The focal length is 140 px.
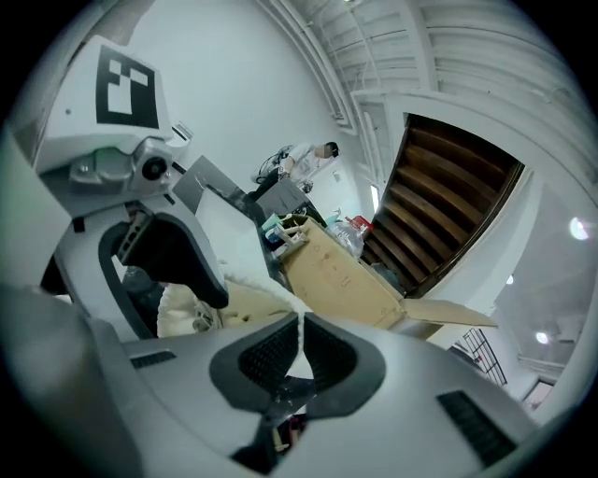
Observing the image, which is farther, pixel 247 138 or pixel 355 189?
pixel 355 189

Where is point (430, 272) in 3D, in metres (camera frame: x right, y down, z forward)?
(1.641, 0.386, 1.411)

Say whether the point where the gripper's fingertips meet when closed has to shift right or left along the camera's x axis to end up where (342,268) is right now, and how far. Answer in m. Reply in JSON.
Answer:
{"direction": "right", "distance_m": 0.141}

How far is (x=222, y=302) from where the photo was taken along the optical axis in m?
0.116

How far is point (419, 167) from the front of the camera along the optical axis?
1304 mm

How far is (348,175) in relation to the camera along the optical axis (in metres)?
2.930

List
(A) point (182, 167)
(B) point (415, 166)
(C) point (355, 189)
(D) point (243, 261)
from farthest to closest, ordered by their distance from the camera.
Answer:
(C) point (355, 189)
(A) point (182, 167)
(B) point (415, 166)
(D) point (243, 261)

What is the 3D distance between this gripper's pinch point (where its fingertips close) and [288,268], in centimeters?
51.8

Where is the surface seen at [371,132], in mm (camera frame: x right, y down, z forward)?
(1021, -1615, 1634)

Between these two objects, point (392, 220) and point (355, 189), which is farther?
point (355, 189)

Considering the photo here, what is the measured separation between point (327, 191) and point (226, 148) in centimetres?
213.0

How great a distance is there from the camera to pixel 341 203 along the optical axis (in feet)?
11.159

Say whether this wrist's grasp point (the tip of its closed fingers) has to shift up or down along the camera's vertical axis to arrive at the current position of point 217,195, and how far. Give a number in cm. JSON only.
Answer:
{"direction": "up", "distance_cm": 24.5}

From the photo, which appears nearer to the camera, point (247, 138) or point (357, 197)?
point (247, 138)

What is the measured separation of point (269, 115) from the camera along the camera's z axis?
5.352 feet

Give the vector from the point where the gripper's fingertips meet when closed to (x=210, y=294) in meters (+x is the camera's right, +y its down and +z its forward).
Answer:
(-0.076, -0.005, 0.005)

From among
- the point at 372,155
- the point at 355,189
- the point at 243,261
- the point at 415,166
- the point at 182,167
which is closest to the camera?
the point at 243,261

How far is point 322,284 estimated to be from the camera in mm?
476

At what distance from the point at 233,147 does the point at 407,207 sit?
8.570 ft

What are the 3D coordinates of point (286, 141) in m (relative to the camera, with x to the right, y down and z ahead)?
(-0.249, -1.630, 1.992)

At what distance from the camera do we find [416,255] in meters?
1.573

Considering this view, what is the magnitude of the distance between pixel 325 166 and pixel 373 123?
1201 mm

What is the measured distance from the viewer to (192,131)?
1331 mm

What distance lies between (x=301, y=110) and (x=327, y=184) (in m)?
1.512

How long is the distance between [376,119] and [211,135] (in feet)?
7.724

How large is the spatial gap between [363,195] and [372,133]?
196.2 centimetres

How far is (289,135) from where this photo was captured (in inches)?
76.61
